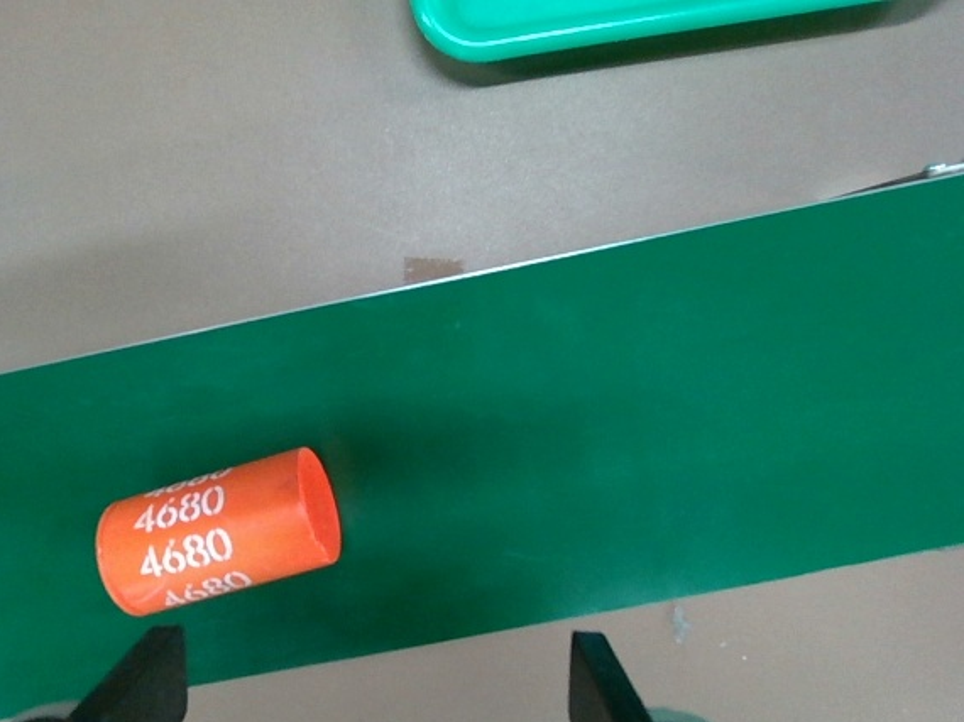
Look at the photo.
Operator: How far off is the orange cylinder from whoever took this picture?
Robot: roughly 0.221 metres
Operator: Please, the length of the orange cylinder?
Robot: roughly 0.085 metres
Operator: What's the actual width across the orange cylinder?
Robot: roughly 0.041 metres
